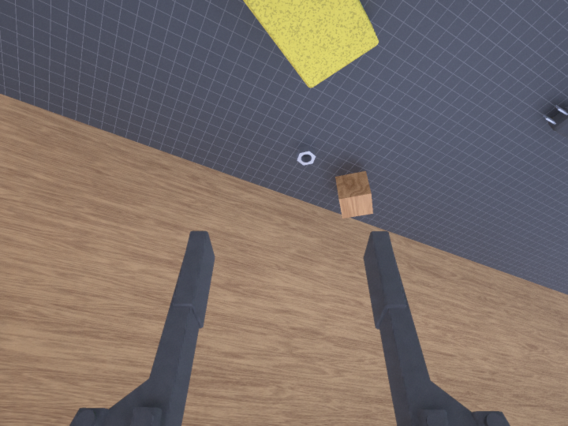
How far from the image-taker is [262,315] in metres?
0.678

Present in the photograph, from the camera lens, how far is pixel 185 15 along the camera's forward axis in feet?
0.951

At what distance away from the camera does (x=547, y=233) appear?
1.778 ft

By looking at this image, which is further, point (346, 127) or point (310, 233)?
point (310, 233)

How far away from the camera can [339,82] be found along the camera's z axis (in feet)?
1.111

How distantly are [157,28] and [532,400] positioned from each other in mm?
1195

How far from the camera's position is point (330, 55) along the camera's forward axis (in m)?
0.279

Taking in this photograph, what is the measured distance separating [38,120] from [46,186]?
0.167m

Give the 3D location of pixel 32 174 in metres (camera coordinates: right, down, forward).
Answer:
(-0.449, -0.068, 0.618)

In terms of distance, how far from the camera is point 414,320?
881mm

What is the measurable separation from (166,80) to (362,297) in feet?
2.220

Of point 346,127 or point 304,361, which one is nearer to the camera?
point 346,127

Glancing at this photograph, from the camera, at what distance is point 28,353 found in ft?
1.543

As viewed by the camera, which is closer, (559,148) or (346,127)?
(346,127)

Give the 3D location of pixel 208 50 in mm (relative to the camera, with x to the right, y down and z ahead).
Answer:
(-68, -147, 313)

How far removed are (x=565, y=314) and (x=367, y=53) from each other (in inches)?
58.63

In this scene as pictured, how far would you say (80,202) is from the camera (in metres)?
0.632
